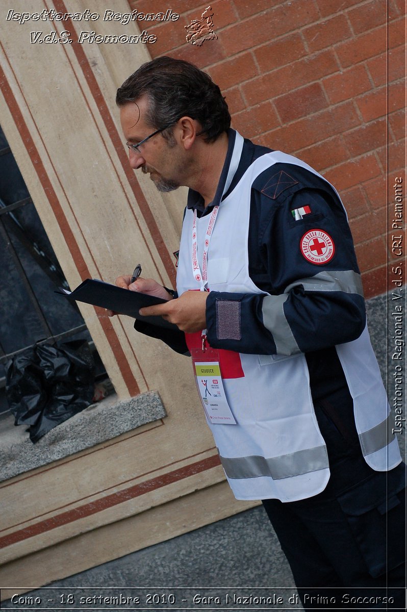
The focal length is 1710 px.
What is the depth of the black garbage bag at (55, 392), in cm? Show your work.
Opposite edges: (38, 342), (38, 441)
Real size: about 26.0 cm
Size in pixels = 441 - 342 = 99 px
Distance from the camera = focal length * real size / size in pixels = 1710 * 26.0 / 99 = 449.1 cm
